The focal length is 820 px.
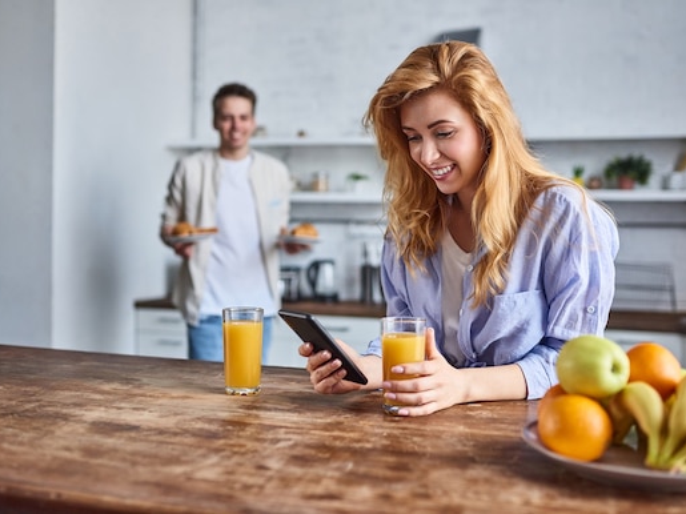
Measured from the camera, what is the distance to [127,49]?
4.35m

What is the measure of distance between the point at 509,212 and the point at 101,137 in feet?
9.59

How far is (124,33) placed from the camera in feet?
14.2

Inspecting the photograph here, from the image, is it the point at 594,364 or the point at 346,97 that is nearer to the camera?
the point at 594,364

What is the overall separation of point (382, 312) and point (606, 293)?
250 cm

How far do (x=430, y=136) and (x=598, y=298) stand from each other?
482 mm

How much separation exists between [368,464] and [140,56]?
3.77 m

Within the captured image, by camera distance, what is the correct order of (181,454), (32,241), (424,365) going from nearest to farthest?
(181,454), (424,365), (32,241)

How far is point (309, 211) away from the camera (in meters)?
5.00

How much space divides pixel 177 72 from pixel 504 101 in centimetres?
353

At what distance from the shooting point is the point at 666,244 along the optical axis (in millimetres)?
4353

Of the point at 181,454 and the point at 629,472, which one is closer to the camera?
the point at 629,472

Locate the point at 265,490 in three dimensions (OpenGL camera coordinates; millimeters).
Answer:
(-99, -299, -1053)

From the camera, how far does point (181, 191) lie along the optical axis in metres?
3.95

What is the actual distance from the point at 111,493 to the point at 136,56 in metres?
3.75

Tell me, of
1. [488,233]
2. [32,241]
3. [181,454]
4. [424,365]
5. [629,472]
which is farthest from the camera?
[32,241]

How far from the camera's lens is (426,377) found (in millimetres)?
1453

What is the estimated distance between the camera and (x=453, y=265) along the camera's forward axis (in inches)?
73.3

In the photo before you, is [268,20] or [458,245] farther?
[268,20]

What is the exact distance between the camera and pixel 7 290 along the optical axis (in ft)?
13.0

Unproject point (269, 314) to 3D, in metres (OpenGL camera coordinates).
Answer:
(-0.35, -0.27, -3.89)

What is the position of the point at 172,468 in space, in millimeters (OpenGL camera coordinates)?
(-239, -296, -1157)

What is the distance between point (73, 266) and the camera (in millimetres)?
3978
